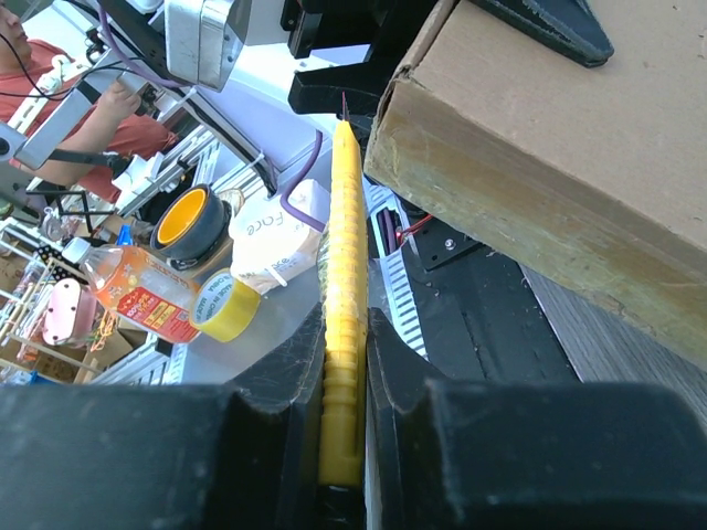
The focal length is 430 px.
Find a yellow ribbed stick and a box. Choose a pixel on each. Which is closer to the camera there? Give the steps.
Yellow ribbed stick: at (347, 267), depth ≈ 11.5 cm
Box: at (556, 160), depth ≈ 15.1 cm
Comparison: 11.5 < 15.1
Answer: yellow ribbed stick
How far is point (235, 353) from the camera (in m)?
0.558
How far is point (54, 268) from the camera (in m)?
2.889
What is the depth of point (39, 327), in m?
2.516
